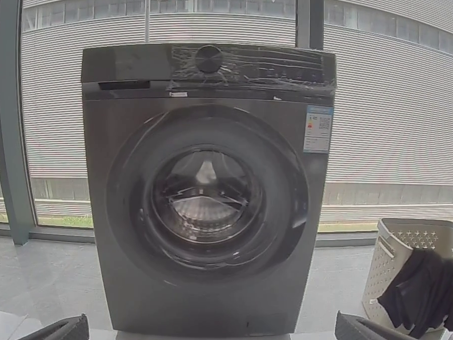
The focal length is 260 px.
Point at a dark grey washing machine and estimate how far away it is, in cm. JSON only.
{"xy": [208, 144], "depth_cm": 58.6}
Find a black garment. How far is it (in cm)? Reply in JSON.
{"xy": [435, 291], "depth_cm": 58.2}
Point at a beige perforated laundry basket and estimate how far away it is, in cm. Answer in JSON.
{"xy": [395, 253], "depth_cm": 68.6}
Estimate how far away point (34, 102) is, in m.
1.202
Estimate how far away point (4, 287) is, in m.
0.924
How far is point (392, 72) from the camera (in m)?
1.128
